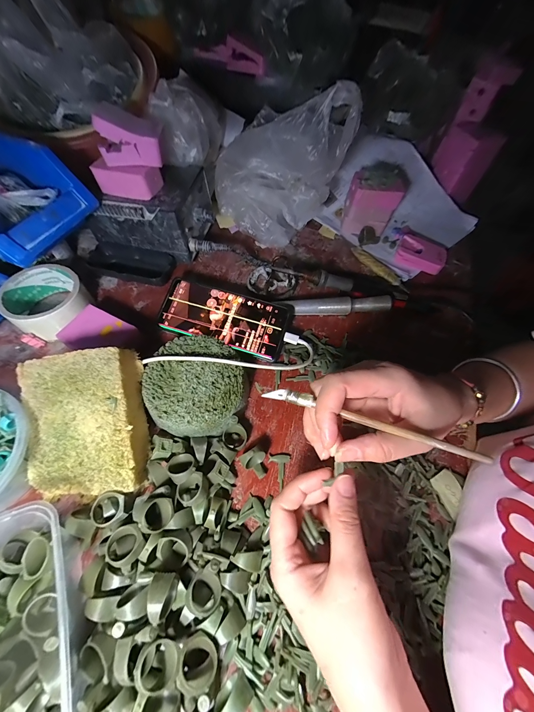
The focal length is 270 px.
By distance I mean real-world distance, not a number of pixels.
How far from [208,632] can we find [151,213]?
1.381 feet

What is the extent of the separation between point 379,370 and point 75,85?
54.3 centimetres

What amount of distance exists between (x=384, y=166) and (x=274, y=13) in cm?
26.5

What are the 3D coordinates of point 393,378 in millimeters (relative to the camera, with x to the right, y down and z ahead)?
(89, 16, 189)

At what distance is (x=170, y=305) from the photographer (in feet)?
1.145

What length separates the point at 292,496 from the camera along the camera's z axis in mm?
203

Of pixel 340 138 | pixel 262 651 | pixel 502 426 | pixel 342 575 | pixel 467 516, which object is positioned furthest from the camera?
pixel 340 138

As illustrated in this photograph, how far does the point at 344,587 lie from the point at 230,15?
704 millimetres

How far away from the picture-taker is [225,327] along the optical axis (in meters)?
0.338

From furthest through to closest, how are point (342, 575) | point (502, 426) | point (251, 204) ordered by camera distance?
point (251, 204), point (502, 426), point (342, 575)

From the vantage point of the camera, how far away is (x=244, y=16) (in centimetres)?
40.1

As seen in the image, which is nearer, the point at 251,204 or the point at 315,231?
the point at 251,204

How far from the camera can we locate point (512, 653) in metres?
0.147

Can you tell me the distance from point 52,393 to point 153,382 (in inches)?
3.26

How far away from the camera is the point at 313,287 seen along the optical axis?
1.307 ft

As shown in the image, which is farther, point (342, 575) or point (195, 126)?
point (195, 126)

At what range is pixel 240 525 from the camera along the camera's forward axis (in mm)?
243

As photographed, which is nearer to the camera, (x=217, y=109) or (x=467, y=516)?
(x=467, y=516)

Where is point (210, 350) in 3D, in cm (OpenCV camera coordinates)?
(-6.1, -0.6, 28.8)

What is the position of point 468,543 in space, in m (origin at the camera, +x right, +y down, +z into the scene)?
(0.157, 0.146, 0.210)

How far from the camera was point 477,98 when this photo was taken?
46.6 cm

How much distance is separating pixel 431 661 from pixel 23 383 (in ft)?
1.318

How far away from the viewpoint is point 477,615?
169 mm
